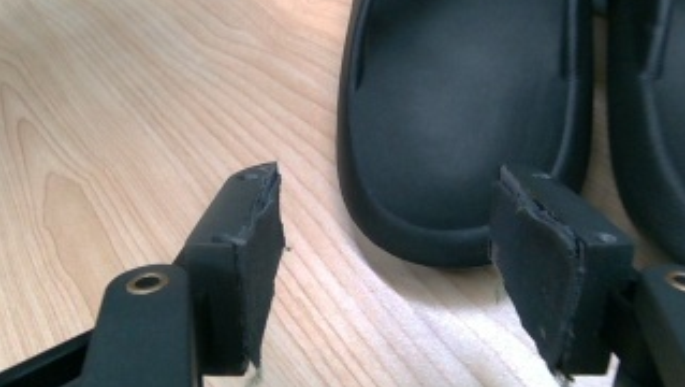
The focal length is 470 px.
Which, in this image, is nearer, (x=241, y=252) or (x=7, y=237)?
(x=241, y=252)

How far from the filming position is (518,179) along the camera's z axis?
0.092m

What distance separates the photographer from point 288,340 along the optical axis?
16.5 centimetres

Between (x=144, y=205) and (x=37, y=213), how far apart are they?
59 millimetres

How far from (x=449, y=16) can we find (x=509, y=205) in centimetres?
12.3

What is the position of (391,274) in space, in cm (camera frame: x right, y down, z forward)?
(1.8, 2.9, 16.9)

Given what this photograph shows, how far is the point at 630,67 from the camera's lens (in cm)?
14.0

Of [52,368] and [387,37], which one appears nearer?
[52,368]

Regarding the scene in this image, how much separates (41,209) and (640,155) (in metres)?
0.250

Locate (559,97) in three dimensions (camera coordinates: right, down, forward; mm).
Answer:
(74, -32, 156)

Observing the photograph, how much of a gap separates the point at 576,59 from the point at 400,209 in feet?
0.270

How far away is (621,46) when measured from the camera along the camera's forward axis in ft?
0.486

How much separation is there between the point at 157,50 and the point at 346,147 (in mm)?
169

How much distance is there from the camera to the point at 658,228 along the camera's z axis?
115mm

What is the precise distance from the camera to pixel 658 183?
0.387 feet

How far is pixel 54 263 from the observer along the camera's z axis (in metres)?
0.208

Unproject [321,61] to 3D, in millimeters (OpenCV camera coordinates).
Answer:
(-11, -69, 241)

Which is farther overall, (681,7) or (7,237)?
(7,237)

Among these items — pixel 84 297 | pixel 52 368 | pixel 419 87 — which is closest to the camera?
pixel 52 368

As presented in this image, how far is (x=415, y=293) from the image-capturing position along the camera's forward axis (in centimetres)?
16.4

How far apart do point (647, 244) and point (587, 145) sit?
36mm

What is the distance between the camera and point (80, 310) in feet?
0.627

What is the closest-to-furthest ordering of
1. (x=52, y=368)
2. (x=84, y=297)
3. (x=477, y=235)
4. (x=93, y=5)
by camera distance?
(x=52, y=368)
(x=477, y=235)
(x=84, y=297)
(x=93, y=5)
